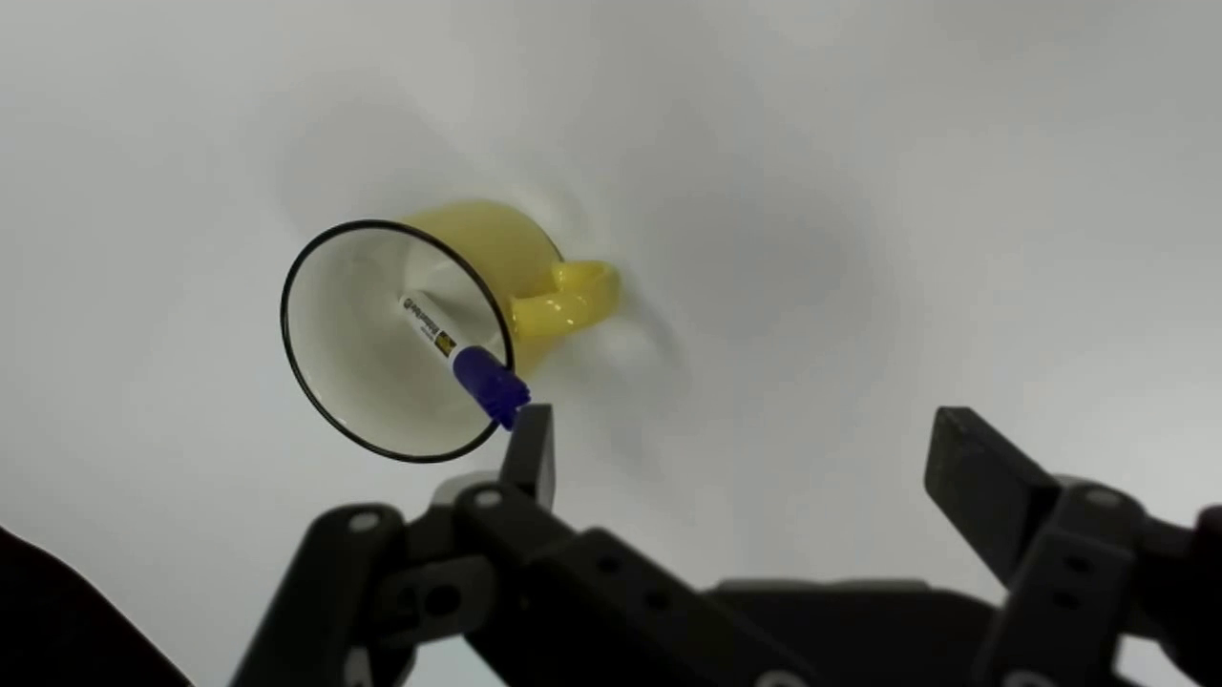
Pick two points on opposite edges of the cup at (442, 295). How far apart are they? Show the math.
Actual span ≈ 12.0 cm
Endpoints: (323, 415), (523, 214)
Apparent span = sqrt((523 - 323)^2 + (415 - 214)^2) = 284 px
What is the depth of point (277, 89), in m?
0.33
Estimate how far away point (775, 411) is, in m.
0.33
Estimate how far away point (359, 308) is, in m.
0.30
